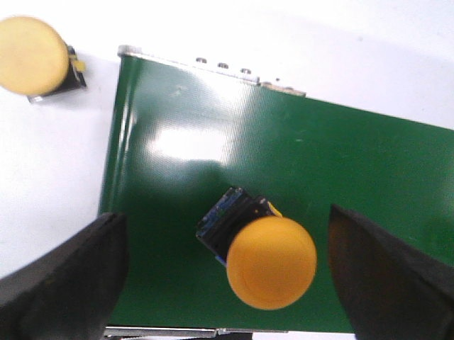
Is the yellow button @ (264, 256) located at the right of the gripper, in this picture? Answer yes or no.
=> yes
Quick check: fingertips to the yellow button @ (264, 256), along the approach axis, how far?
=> 1.4cm
